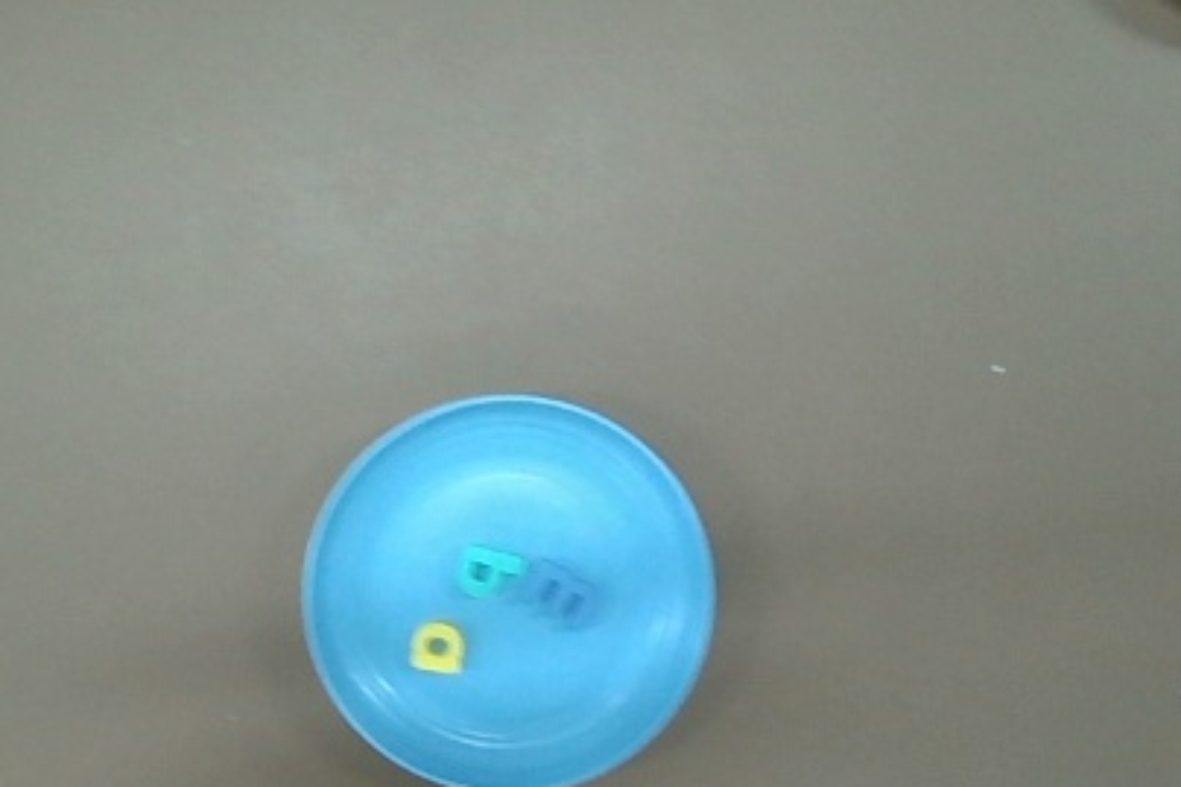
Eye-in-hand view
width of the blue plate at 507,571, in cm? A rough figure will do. roughly 20 cm
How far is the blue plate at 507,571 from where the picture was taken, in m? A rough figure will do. roughly 0.56 m
